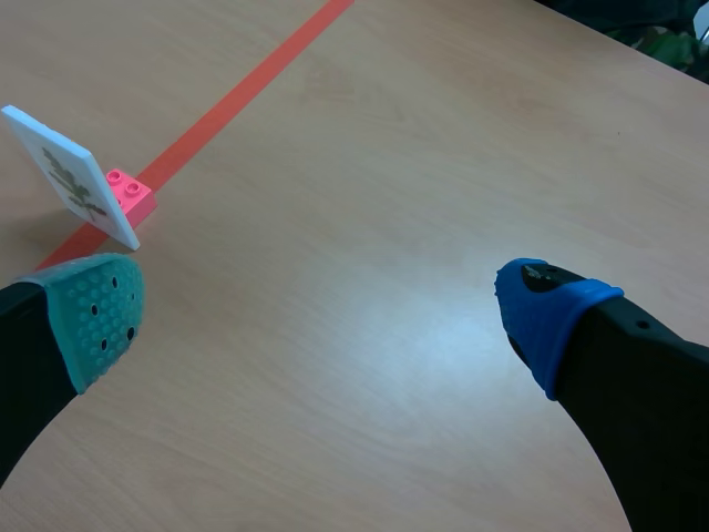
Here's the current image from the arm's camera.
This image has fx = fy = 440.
1. At what distance from the camera does pixel (582, 473) appear?
A: 0.150 m
B: 0.279 m
B
2. Pick the farther one: pixel (137, 469) or pixel (290, 104).
A: pixel (290, 104)
B: pixel (137, 469)
A
3. At what distance from the camera does pixel (305, 100) appear?
A: 0.389 m
B: 0.855 m
A
4. how far is pixel (290, 104) from pixel (582, 473) in real life
A: 0.361 m
B: 1.115 m
C: 0.526 m
D: 0.766 m
A
5. Let me know the depth of pixel (217, 50).
A: 0.399 m
B: 0.182 m
A
6. From the camera's point of view, which is nearer: pixel (551, 96) or pixel (355, 480)?
A: pixel (355, 480)
B: pixel (551, 96)
A
7. In the actual world, pixel (305, 100) is how far from pixel (355, 480)?
A: 0.664 m
B: 0.310 m
C: 0.144 m
B
